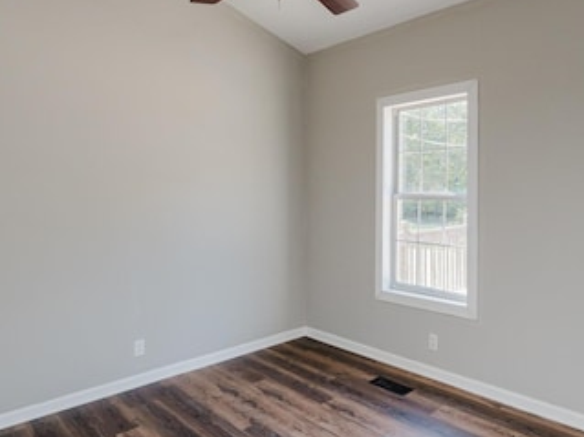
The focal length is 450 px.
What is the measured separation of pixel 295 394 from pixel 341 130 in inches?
88.0

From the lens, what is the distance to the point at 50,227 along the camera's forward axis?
3289 mm

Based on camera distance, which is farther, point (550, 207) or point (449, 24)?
point (449, 24)

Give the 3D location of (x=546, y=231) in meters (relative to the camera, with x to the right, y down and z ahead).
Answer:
(1.62, 0.08, 2.64)

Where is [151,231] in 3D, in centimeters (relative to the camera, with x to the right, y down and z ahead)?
(-100, 8, 365)

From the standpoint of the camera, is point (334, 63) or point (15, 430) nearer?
point (15, 430)

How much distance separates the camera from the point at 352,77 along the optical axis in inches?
156

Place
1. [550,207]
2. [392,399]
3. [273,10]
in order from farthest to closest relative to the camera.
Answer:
1. [273,10]
2. [392,399]
3. [550,207]

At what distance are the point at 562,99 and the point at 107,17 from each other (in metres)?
3.12

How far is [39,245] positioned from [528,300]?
10.4 feet

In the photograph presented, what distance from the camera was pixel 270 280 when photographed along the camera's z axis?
4340 mm

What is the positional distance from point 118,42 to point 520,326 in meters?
3.40

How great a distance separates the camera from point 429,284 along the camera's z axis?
3594 millimetres

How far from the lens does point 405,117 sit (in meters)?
3.74

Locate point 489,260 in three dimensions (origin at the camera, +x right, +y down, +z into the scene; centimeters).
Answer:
(138, 28, 296)

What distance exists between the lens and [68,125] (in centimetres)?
329

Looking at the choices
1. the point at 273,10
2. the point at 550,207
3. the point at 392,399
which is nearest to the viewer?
the point at 550,207

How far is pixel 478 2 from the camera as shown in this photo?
292 centimetres

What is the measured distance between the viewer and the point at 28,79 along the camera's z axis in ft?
10.4

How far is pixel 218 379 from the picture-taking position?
12.0 feet

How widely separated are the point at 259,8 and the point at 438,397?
3.33m

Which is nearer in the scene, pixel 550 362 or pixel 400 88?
pixel 550 362

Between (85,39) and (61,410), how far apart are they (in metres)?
2.47
